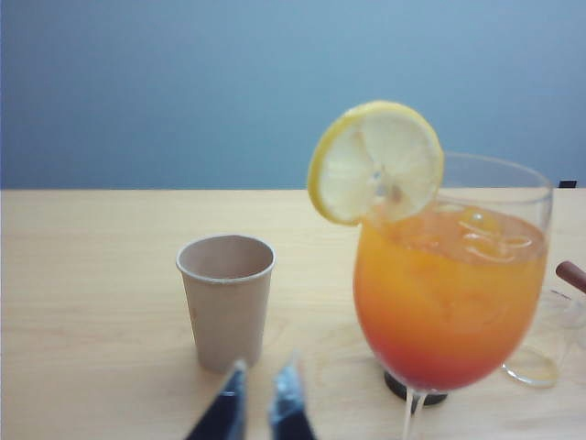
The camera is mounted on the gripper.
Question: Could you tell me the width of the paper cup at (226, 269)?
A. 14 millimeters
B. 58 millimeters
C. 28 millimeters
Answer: B

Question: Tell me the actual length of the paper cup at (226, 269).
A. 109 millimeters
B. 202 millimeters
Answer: A

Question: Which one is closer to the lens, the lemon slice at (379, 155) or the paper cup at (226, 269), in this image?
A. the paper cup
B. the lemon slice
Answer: B

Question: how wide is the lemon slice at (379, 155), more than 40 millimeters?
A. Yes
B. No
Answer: A

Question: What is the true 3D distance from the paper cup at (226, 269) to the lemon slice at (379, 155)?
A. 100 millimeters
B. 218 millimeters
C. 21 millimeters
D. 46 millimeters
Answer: B

